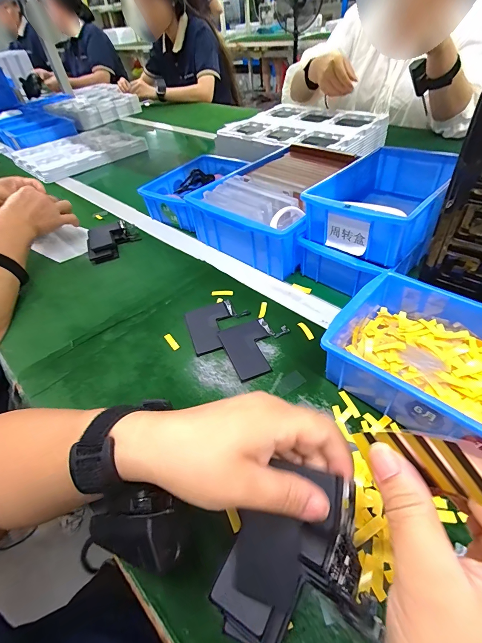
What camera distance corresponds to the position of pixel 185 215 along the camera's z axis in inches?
21.82

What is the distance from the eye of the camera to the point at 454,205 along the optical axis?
0.253 meters

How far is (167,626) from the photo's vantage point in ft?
0.671

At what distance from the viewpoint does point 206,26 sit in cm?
125.4

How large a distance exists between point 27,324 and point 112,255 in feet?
0.564

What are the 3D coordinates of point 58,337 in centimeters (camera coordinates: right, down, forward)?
(-24.4, 2.1, 41.0)

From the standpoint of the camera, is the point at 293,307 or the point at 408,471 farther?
the point at 293,307

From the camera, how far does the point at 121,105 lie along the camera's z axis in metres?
1.334

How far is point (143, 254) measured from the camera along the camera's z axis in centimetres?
54.1

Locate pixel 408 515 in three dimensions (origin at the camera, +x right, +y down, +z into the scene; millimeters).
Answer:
(68, 79, 125)

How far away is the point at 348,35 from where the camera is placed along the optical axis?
893 mm

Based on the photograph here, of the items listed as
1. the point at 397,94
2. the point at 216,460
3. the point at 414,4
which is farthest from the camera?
the point at 397,94

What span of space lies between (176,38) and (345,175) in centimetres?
148.9

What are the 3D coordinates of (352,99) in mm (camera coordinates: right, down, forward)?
(343, -680, 943)

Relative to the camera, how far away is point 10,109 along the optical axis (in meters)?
1.406

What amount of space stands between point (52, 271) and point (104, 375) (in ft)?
0.918

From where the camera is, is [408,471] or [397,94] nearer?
[408,471]

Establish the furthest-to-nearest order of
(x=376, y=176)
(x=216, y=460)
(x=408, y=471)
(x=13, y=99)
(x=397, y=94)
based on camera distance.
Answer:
(x=13, y=99) → (x=397, y=94) → (x=376, y=176) → (x=216, y=460) → (x=408, y=471)

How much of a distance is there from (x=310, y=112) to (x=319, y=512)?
93.0 centimetres

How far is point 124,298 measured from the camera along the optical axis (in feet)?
1.492

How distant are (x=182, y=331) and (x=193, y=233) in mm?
253

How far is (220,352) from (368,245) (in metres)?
0.208

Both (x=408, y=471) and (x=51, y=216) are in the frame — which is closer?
(x=408, y=471)
